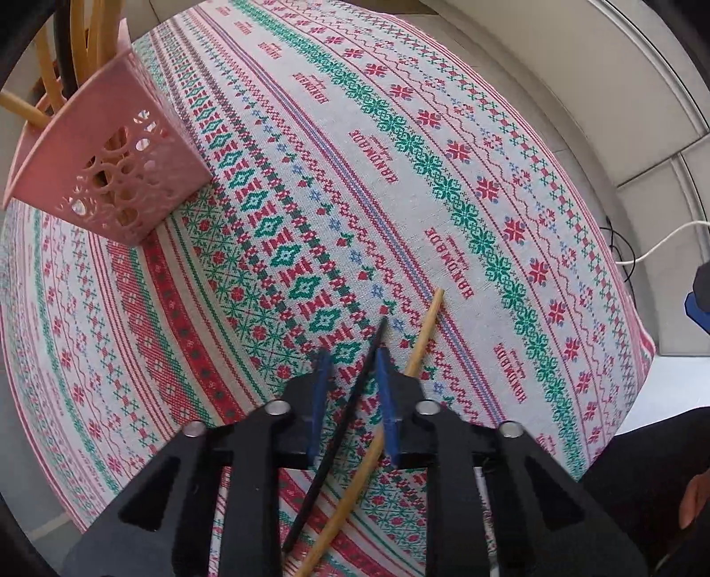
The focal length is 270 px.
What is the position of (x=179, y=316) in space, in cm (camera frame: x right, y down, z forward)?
(-9.3, 1.4, 12.3)

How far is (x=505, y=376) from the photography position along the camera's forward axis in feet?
0.419

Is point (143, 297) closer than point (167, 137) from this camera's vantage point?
No

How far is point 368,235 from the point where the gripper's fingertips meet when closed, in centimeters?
6.2

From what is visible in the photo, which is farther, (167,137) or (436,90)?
(436,90)

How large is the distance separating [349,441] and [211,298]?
0.099 metres

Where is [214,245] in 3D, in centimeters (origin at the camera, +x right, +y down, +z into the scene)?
(-7.3, -2.3, 12.8)

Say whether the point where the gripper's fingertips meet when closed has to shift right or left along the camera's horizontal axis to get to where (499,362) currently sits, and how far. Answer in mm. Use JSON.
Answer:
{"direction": "right", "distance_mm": 78}

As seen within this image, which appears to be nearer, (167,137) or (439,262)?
(167,137)

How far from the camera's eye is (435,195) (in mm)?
136

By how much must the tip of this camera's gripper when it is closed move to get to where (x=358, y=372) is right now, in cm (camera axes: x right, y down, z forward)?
(0.2, 0.4, -0.7)

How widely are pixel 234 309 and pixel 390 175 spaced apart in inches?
4.17

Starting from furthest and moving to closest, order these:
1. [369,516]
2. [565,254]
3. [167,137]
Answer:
[565,254]
[369,516]
[167,137]

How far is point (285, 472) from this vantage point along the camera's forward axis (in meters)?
0.116

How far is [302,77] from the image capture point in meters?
0.144

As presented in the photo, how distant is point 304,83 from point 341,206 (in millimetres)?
101

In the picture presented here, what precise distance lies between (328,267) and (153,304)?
10.2 cm

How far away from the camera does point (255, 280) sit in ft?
0.416

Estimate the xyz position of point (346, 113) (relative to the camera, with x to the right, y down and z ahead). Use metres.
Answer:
(-0.005, -0.107, 0.141)

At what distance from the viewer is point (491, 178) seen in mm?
140

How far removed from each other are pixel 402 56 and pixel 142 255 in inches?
9.03

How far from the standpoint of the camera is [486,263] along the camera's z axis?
5.27 inches

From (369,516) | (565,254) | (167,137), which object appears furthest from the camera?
(565,254)

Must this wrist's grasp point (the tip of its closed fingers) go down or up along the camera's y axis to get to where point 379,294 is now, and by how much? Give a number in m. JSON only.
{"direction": "up", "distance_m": 0.033}

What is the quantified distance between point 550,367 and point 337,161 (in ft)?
0.563

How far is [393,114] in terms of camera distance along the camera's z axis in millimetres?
142

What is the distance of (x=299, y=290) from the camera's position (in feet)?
0.415
